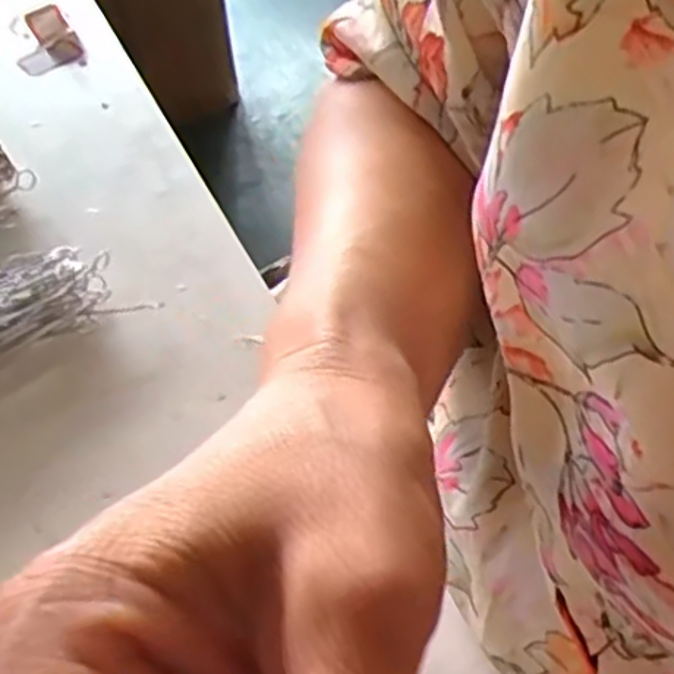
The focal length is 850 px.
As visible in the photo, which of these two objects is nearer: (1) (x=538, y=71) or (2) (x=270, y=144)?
(1) (x=538, y=71)

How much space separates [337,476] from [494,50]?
15.6 centimetres

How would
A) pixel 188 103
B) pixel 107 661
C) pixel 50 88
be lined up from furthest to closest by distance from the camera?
pixel 188 103, pixel 50 88, pixel 107 661

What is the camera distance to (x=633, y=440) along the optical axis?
17.7 centimetres

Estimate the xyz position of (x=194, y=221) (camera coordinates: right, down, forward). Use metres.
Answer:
(-0.071, -0.057, 0.437)

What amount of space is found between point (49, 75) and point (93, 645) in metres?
0.464

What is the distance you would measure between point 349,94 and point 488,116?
0.201 ft

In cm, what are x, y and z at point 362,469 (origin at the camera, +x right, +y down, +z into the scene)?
(0.4, 2.1, 13.4)

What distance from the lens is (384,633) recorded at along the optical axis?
0.376ft

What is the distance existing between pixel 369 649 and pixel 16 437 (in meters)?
0.279

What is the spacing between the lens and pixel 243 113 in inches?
64.99

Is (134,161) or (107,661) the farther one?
(134,161)

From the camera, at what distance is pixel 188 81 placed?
150.3cm

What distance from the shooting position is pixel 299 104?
1.744 meters

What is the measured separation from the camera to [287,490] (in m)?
0.131

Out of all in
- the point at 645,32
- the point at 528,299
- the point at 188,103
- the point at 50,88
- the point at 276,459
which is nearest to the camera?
the point at 276,459

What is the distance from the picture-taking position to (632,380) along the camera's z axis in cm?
17.4

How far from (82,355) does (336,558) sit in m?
0.285

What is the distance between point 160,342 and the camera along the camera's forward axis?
15.26 inches

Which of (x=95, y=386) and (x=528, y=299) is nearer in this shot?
(x=528, y=299)

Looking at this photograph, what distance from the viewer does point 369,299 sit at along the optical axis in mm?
194

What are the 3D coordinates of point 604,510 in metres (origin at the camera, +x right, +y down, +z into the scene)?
(0.061, 0.040, 0.190)

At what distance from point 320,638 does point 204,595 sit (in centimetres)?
1.9
